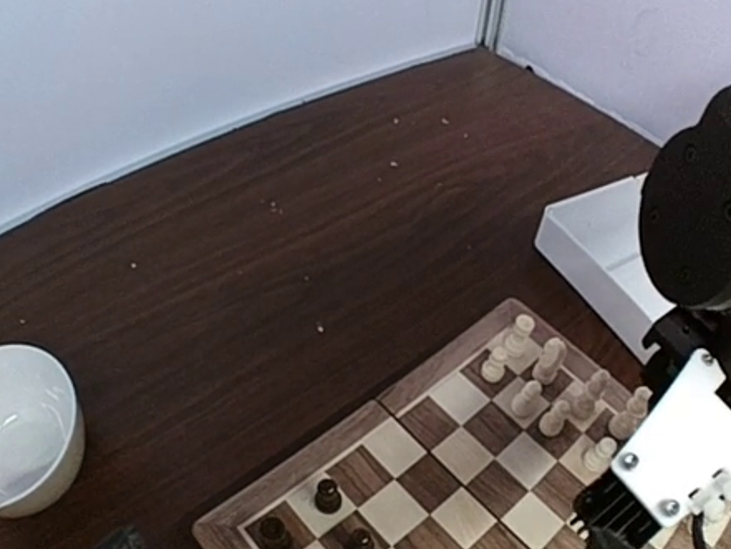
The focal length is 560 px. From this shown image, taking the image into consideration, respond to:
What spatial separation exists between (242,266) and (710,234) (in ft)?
1.26

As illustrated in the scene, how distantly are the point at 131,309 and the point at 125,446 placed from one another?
12.5 cm

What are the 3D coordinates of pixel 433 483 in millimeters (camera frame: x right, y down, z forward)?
(41, 126, 320)

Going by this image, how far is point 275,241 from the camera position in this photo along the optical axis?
1.606ft

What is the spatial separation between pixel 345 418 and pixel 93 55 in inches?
16.57

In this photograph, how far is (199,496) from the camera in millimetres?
329

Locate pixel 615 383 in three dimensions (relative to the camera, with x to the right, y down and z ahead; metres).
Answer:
(0.182, 0.079, 0.374)

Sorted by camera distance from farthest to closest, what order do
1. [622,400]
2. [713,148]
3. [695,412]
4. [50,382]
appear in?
[622,400], [50,382], [695,412], [713,148]

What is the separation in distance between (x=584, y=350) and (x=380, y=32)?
1.659 ft

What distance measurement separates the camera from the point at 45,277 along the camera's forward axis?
1.470 feet

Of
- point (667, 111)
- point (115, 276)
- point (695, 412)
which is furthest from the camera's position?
point (667, 111)

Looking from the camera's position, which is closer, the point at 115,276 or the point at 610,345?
the point at 610,345

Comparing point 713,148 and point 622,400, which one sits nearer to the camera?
point 713,148

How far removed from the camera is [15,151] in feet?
1.56

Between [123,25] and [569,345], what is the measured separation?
49.9 cm

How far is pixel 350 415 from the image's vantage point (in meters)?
0.38

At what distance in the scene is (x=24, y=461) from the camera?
12.43 inches

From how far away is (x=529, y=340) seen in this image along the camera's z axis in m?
0.40

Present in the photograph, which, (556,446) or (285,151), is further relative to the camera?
(285,151)

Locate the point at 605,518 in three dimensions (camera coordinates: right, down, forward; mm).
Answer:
(94, 94, 189)

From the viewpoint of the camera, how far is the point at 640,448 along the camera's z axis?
19.3 centimetres

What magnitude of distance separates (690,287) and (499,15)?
31.29 inches

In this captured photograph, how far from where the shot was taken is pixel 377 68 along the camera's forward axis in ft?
2.43
